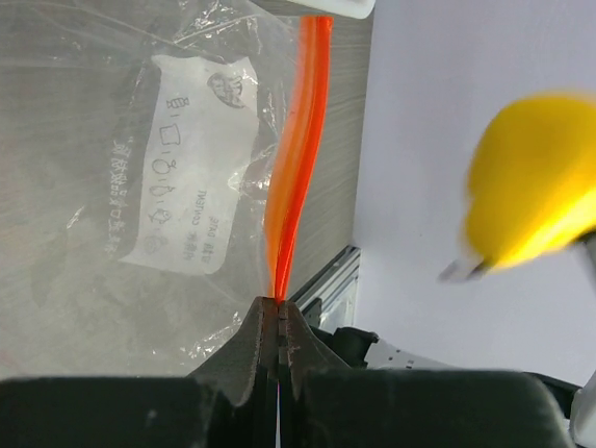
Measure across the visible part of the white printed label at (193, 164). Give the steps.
Physical span ≈ 21.1 cm
Edge pixels: (177, 271), (210, 61)
Apparent span = √((210 − 177)² + (271 − 61)²) = 213 px
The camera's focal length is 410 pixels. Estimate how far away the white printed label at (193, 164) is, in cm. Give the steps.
Distance = focal length × physical span / apparent span = 410 × 21.1 / 213 = 40.6 cm
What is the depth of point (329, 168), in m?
0.69
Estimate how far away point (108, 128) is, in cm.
31.6
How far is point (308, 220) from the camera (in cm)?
67.1
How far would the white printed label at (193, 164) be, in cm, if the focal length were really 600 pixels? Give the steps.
Distance = focal length × physical span / apparent span = 600 × 21.1 / 213 = 59.4 cm
